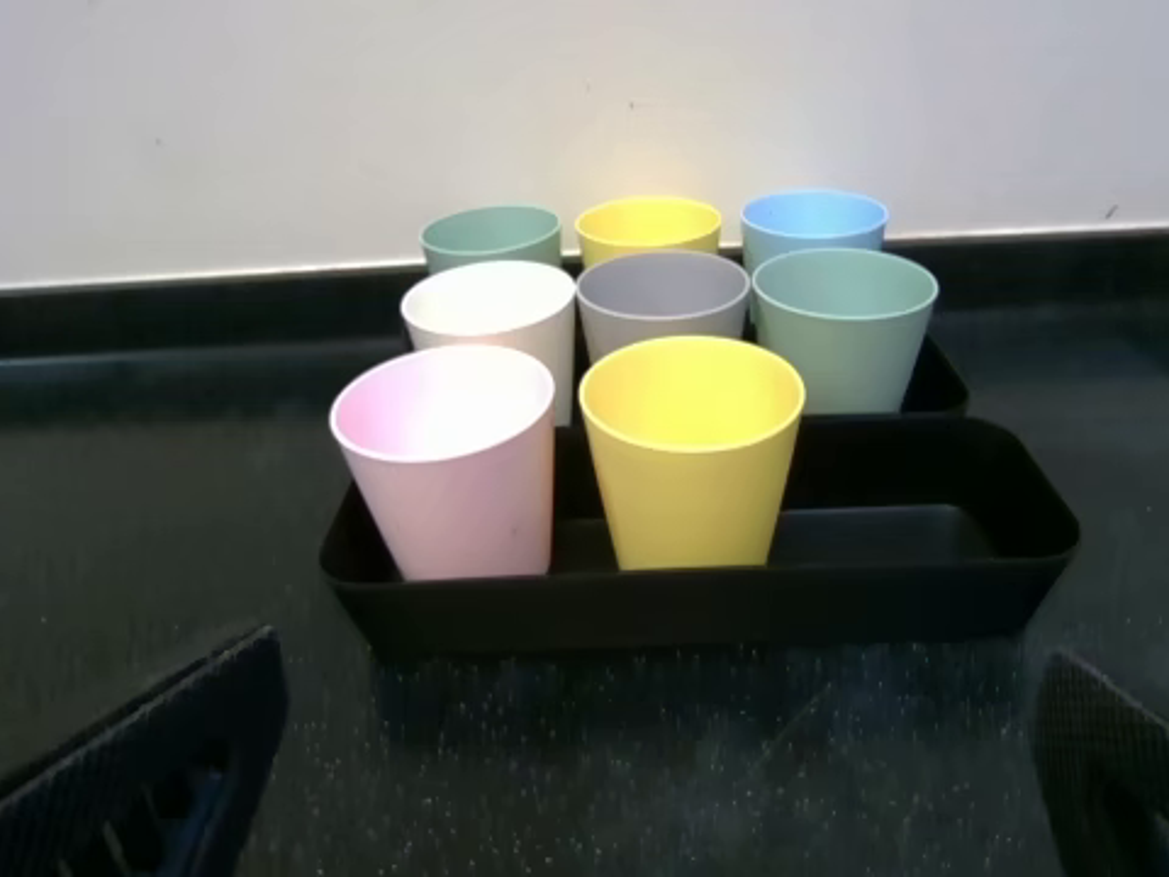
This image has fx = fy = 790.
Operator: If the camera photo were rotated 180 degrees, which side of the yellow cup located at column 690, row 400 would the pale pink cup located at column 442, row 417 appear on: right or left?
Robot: right
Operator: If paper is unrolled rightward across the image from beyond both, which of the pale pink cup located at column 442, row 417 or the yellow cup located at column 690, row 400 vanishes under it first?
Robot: the pale pink cup
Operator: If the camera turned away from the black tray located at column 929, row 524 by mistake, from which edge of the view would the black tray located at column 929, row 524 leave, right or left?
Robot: right
